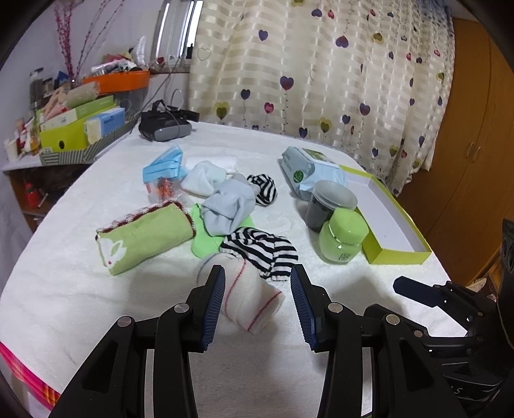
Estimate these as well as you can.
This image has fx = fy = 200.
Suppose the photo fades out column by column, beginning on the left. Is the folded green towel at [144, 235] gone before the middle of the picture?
Yes
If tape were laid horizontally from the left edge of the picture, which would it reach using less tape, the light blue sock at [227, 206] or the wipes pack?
The light blue sock
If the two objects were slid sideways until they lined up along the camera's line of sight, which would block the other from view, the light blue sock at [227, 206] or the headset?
The light blue sock
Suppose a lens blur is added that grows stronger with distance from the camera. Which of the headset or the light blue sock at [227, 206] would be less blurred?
The light blue sock
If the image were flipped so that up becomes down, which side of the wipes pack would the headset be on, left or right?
Left
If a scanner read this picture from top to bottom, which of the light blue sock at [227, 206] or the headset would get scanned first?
The headset
